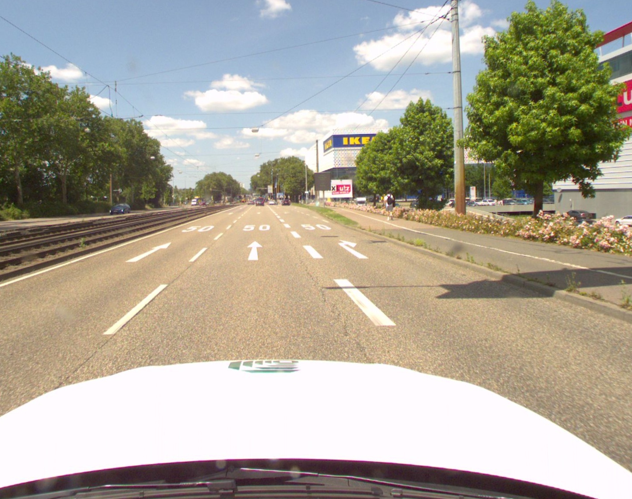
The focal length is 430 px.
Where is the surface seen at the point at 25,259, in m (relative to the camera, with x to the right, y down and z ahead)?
(-7.94, 0.32, 10.91)

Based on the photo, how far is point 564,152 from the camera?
13729mm

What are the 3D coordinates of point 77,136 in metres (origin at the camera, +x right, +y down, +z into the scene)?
(-26.35, -12.19, 43.35)

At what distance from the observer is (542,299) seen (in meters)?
7.30

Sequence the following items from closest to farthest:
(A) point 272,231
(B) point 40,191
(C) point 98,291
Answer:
(C) point 98,291 → (A) point 272,231 → (B) point 40,191

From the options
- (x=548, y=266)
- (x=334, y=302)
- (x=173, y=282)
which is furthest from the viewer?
(x=548, y=266)

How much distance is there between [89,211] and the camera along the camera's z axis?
56338 mm

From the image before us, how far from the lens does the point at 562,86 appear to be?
13.3 meters

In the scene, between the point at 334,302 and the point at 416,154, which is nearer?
the point at 334,302

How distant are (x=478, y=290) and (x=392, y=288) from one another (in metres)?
1.42

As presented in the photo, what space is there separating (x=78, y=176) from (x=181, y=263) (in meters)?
60.7

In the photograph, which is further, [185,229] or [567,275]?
[185,229]

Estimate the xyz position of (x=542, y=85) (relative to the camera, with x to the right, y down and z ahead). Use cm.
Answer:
(674, -493, 1360)

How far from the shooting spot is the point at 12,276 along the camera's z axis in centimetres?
828

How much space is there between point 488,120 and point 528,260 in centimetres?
624

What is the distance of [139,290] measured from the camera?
7.53 meters

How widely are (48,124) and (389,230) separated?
1479 inches

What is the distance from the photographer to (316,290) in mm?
7642

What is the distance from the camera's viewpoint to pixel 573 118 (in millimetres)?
13058

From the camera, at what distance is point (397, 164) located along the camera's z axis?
2767cm

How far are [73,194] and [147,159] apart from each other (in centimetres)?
2398

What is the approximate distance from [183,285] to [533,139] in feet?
36.2

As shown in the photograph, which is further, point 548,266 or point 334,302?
point 548,266
